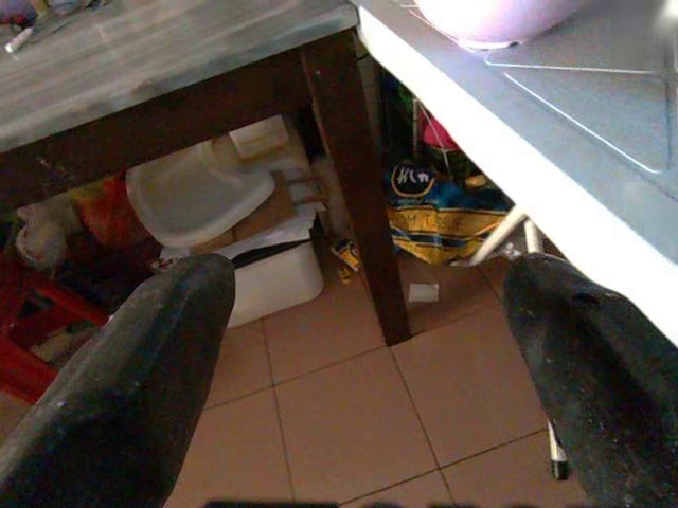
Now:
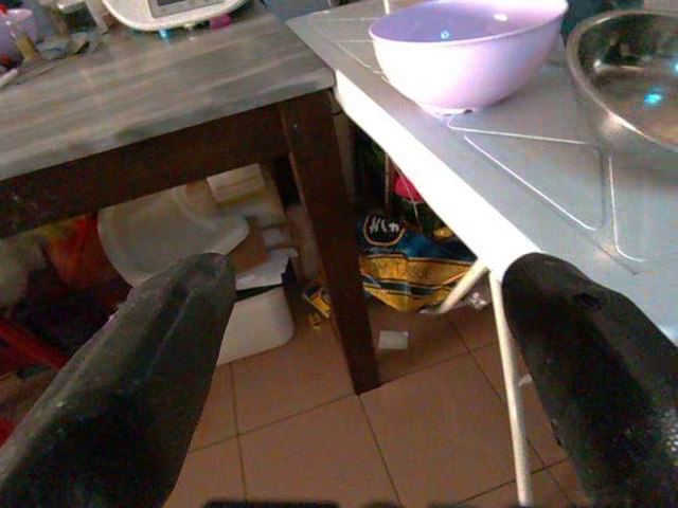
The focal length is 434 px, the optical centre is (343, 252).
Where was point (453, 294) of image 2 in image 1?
[486, 245]
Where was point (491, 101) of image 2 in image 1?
[540, 30]
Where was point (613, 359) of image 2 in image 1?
on the gripper
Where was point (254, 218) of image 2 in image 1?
[280, 173]
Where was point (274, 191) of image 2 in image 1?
[299, 144]
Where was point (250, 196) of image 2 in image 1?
[274, 150]
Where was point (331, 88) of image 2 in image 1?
[354, 28]
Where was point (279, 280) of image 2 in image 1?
[307, 236]
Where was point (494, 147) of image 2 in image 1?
[538, 84]
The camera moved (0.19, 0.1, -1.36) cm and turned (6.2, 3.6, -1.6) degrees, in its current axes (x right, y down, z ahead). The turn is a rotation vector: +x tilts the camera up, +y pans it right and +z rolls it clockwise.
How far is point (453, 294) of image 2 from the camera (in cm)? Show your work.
In image 1: (486, 245)
Lens distortion: small
Without the rotation = (486, 245) rotated by (-6.2, -3.6, 1.6) degrees = (456, 295)
Shift in x = 456 − 453 = 3 px, too small to triangulate
Depth by eye ≈ 83.0 cm
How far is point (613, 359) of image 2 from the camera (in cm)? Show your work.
In image 1: it moves with the camera, so can't triangulate
Depth by eye ≈ 6.4 cm
